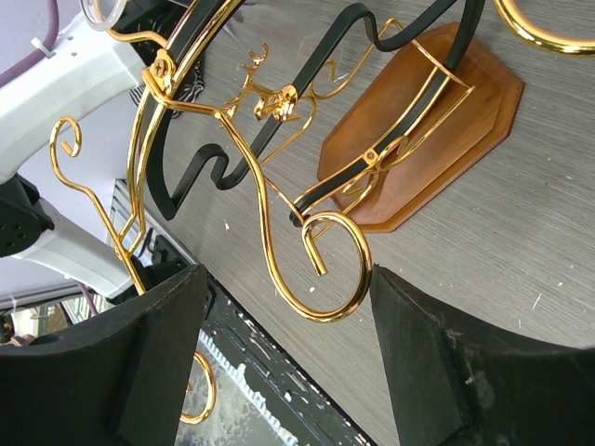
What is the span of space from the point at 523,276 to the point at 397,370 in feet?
0.93

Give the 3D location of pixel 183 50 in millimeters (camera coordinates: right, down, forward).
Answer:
(-46, -75, 153)

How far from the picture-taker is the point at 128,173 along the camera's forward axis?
20.4cm

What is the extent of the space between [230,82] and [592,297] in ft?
1.69

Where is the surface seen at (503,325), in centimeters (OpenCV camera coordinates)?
(20.3, 9.5, 34.8)

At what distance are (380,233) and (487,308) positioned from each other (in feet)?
0.43

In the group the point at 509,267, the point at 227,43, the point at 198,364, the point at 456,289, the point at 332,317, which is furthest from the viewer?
the point at 198,364

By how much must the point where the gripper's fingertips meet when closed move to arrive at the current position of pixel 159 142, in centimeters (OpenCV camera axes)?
(-6.5, -6.1, 3.5)

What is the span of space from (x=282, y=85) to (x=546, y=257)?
36.6 cm

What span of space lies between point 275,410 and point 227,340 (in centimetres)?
13.9

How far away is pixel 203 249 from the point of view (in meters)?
0.65

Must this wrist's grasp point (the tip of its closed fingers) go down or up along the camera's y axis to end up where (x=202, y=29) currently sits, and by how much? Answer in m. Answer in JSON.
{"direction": "up", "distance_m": 0.099}

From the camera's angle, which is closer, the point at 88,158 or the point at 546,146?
the point at 546,146

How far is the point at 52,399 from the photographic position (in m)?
0.06

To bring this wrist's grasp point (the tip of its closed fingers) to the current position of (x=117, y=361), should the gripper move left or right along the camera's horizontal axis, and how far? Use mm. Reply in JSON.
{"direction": "left", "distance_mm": 34}

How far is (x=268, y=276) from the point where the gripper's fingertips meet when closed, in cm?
40.8

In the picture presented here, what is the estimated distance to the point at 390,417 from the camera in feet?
1.44

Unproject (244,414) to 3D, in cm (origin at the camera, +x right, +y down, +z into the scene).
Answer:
(-8.1, 32.1, 62.1)

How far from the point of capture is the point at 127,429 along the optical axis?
8.1 cm

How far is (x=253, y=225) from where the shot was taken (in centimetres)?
56.0

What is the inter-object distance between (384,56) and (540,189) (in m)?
0.21

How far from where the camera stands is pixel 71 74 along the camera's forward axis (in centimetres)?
30.8

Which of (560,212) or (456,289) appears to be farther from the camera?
(456,289)

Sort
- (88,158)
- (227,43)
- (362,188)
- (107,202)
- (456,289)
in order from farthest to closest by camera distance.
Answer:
(107,202) > (88,158) > (227,43) > (362,188) > (456,289)

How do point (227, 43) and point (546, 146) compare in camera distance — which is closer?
point (546, 146)

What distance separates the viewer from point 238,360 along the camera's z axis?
24.27 inches

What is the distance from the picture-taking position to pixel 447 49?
330 millimetres
